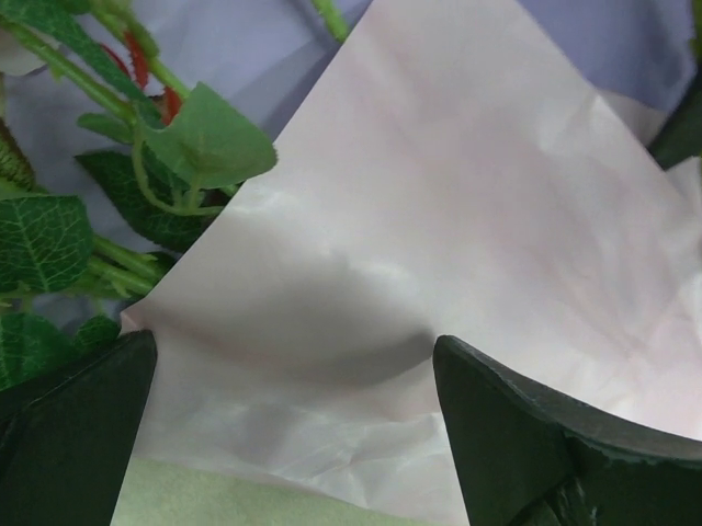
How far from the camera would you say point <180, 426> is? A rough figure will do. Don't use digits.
Six inches
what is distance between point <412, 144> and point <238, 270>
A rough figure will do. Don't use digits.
Three inches
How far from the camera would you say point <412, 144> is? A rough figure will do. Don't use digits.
Seven inches
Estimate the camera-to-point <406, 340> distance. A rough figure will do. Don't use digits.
Seven inches
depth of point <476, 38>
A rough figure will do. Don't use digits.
Seven inches
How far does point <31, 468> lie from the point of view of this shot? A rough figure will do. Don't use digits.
Three inches
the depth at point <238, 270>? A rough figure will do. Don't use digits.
Six inches
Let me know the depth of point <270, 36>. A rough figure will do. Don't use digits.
Six inches
